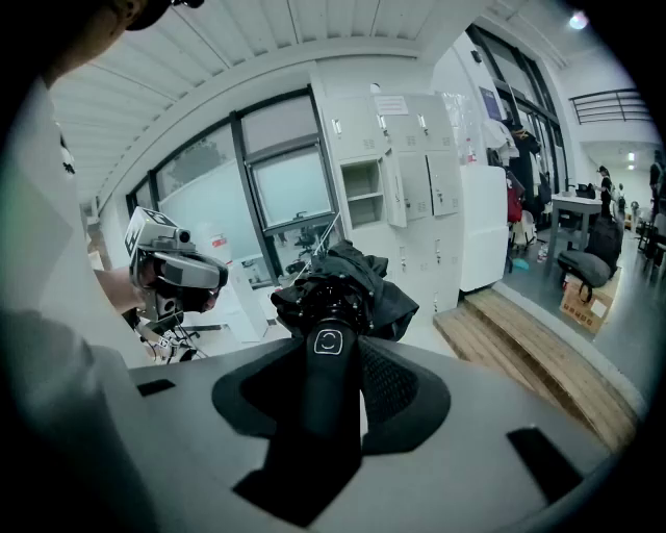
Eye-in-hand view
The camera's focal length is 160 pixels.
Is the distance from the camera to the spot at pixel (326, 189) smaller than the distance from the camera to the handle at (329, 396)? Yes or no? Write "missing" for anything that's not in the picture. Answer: No
